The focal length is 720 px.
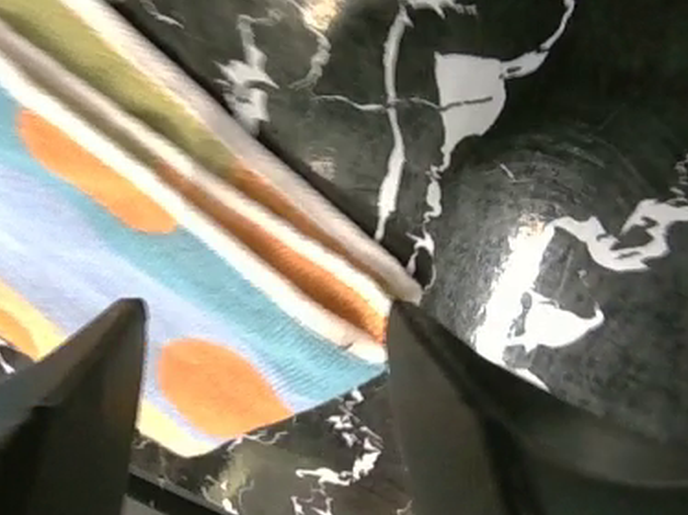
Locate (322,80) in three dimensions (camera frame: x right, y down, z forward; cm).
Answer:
(-0.4, -3.6, 14.5)

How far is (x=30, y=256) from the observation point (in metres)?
0.204

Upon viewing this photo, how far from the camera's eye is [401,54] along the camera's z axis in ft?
0.441

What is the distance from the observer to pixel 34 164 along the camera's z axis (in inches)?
6.77

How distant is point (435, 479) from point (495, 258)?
0.203 ft

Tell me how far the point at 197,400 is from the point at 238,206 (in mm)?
90

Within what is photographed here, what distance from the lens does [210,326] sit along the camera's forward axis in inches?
7.66

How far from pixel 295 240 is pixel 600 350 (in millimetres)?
74

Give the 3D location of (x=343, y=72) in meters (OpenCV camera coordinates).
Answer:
(0.000, -0.037, 0.142)

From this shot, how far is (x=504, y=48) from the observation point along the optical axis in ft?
0.415

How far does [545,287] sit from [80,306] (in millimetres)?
133

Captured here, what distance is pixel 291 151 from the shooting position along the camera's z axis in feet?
0.531

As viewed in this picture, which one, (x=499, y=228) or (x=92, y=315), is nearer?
(x=499, y=228)

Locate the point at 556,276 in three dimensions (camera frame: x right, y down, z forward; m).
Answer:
(0.045, 0.004, 0.159)

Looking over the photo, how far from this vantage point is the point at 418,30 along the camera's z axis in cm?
13.0

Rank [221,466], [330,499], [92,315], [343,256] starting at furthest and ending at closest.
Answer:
[221,466] > [330,499] > [92,315] > [343,256]

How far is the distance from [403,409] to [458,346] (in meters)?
0.027

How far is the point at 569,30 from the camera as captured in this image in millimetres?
120

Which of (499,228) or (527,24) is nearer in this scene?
(527,24)

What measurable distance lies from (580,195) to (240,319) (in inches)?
3.49

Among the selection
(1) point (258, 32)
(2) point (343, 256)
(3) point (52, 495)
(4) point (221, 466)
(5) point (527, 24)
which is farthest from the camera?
(4) point (221, 466)

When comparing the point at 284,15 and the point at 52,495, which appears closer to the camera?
the point at 52,495

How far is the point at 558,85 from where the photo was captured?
12.8 centimetres
